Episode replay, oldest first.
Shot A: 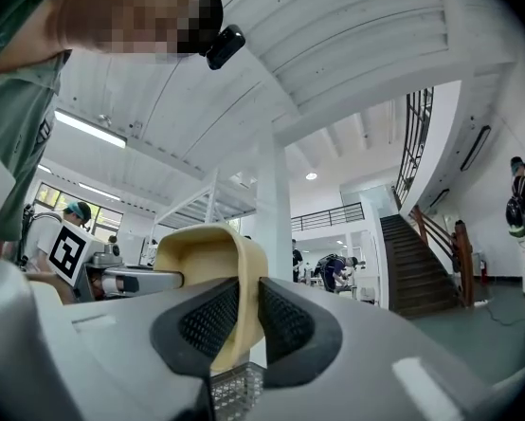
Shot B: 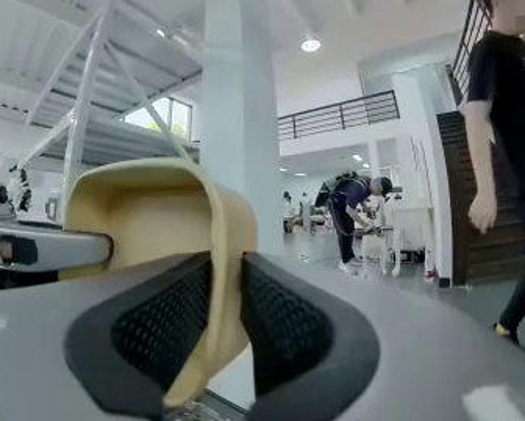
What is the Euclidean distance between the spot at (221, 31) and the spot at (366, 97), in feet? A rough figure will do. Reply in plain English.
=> Somewhere around 19 ft.
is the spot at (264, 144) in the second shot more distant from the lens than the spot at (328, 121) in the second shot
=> no
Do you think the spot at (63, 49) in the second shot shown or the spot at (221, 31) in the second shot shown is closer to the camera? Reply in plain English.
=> The spot at (221, 31) in the second shot shown is the nearer one.
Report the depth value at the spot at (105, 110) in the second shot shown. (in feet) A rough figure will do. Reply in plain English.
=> Maybe 5 ft.
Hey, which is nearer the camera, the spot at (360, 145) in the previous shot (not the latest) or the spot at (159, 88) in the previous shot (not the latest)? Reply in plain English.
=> The nearer one is the spot at (159, 88) in the previous shot (not the latest).
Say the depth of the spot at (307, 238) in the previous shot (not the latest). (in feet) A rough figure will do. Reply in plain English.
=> Its depth is about 22 ft.
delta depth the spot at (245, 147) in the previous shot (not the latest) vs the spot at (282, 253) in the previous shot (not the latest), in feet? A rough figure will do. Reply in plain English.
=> The spot at (245, 147) in the previous shot (not the latest) is 3 ft farther back.
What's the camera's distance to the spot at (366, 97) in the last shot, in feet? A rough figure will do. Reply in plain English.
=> Estimated at 18 ft.
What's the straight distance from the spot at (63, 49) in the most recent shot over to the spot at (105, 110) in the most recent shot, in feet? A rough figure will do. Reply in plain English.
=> Straight line: 5 ft.
